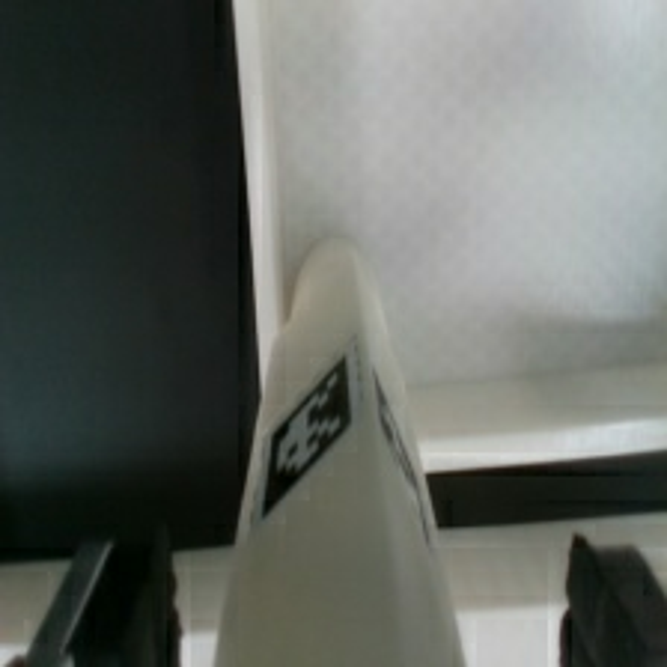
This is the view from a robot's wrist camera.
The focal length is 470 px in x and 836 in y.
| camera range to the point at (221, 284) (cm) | 17.6 |
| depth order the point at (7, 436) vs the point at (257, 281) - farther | point at (7, 436) |
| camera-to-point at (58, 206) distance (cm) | 16.9 |
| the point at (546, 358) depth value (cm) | 18.4 |
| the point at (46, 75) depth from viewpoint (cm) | 16.0 |
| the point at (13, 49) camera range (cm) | 15.8 |
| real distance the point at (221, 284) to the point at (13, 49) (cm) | 8.1 |
